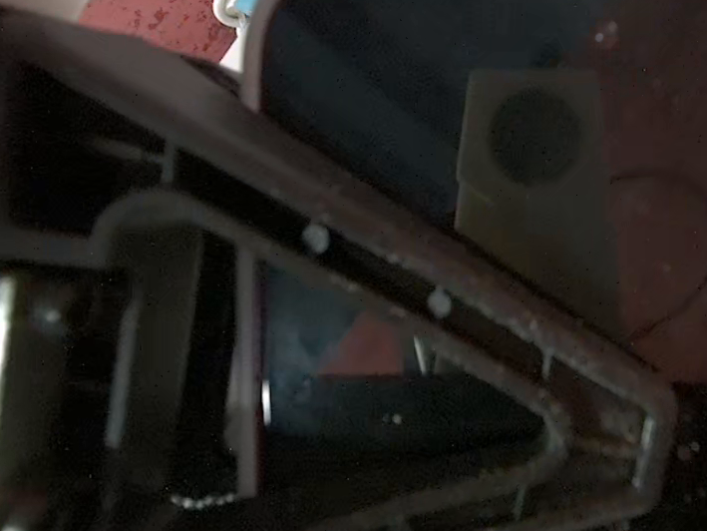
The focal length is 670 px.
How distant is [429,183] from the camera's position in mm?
81

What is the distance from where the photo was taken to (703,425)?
0.077 meters

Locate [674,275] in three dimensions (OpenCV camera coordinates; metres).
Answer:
(0.039, 0.001, 0.075)

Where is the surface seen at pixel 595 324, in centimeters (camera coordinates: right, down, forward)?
(3.0, 0.7, 7.9)

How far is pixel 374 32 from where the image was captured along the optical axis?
0.261 feet

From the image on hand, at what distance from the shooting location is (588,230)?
7.7cm

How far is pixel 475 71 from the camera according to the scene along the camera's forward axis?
0.078 metres

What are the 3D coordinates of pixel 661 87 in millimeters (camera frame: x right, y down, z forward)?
(36, -20, 72)

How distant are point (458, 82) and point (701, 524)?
6.0cm

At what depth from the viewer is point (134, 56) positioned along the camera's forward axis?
2.82 inches

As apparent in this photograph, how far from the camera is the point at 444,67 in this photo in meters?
0.078

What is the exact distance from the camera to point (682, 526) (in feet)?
0.263

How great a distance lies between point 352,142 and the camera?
8.3cm
